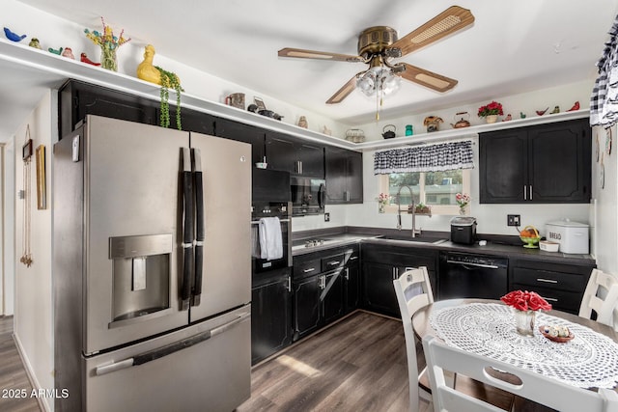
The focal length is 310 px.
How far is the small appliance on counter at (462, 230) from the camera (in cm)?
345.9
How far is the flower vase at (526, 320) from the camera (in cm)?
145.7
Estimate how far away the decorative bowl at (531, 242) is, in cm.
315.1
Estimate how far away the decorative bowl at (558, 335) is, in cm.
136.2
